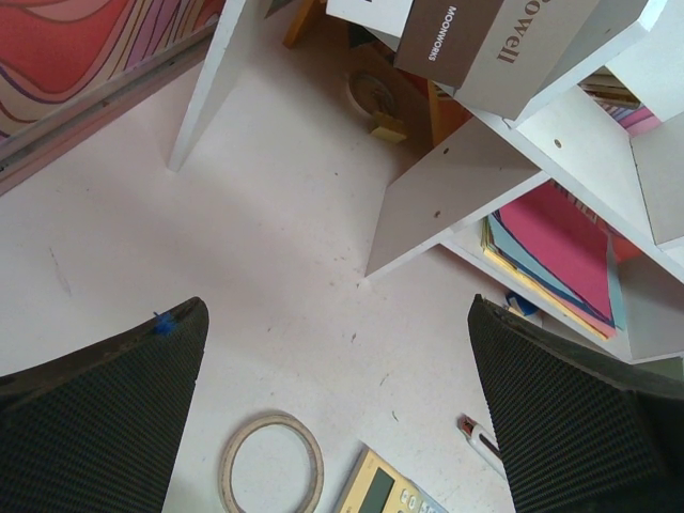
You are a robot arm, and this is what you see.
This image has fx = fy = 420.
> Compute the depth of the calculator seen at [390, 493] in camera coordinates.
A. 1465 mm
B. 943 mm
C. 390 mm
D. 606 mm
C
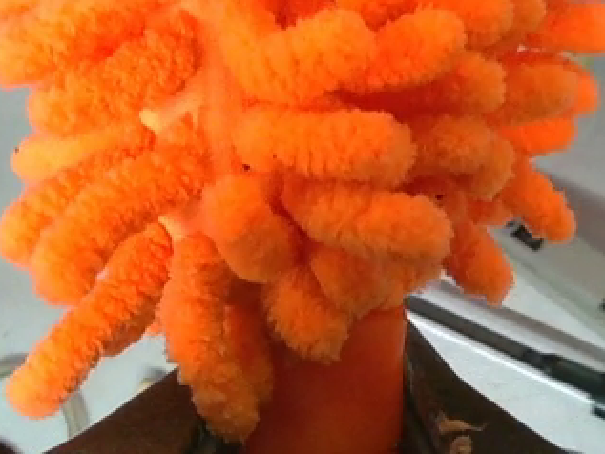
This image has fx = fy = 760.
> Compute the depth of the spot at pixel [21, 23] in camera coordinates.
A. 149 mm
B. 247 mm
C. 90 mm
C
